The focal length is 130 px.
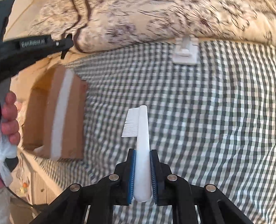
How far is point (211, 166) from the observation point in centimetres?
18.5

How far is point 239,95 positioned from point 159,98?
0.17m

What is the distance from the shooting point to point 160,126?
255mm

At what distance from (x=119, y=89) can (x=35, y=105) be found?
1.142ft

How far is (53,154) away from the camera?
0.793 ft

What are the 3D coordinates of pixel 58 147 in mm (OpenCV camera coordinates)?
(-196, 84, 259)

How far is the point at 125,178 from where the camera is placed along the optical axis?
74mm

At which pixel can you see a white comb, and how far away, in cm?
(142, 146), 11.7 cm

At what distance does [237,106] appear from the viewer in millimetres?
188

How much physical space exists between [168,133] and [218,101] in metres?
0.12

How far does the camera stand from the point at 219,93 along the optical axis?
0.694ft

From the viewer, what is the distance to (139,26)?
310 mm

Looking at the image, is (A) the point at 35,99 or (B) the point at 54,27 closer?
(A) the point at 35,99

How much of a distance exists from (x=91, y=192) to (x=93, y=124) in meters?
0.30

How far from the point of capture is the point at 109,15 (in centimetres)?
36.5

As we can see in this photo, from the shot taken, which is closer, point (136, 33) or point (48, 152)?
point (48, 152)

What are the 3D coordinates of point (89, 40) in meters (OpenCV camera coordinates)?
(-0.180, -0.272, 0.397)

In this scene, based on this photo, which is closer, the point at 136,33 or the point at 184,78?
the point at 184,78
